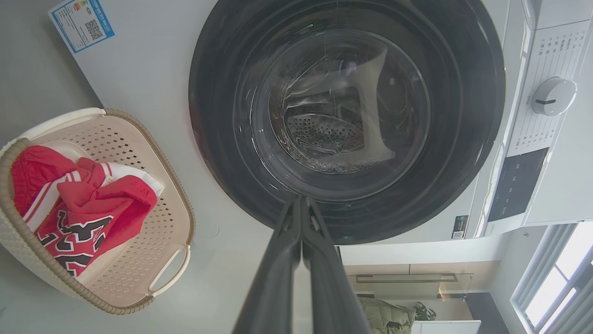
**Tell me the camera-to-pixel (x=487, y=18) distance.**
Around 0.27 m.

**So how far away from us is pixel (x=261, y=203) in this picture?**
Around 0.44 m.

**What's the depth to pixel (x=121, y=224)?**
Around 0.37 m.

